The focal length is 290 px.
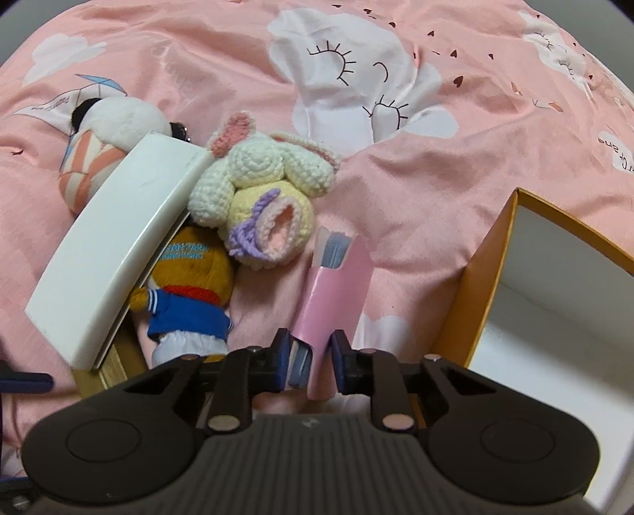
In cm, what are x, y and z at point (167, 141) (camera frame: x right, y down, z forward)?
(-9.8, -8.5, 17.1)

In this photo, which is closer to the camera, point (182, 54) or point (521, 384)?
point (521, 384)

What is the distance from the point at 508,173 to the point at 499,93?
0.335ft

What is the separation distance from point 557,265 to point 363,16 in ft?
1.048

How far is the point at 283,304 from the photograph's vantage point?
8.00 inches

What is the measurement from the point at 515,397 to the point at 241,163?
6.46 inches

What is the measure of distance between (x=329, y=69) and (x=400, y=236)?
180mm

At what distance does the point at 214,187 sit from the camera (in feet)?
0.512

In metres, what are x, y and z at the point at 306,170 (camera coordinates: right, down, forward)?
(-0.003, -0.055, 0.162)

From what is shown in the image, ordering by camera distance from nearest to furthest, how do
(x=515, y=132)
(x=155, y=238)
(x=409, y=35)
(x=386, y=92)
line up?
(x=155, y=238)
(x=515, y=132)
(x=386, y=92)
(x=409, y=35)

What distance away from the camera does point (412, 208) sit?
0.228 m

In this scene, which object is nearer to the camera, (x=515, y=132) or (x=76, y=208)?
(x=76, y=208)

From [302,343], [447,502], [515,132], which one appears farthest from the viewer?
[515,132]

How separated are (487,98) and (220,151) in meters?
0.267

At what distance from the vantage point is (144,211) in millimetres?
150

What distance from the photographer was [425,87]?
23.3cm

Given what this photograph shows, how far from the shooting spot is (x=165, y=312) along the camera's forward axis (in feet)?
0.521

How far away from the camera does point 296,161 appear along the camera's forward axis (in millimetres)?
163

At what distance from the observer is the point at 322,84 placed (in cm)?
24.8

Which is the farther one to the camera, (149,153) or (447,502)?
(149,153)

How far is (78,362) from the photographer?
119 millimetres

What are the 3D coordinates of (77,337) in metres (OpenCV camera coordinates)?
(-0.127, 0.038, 0.120)

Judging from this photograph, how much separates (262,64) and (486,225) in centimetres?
25.5
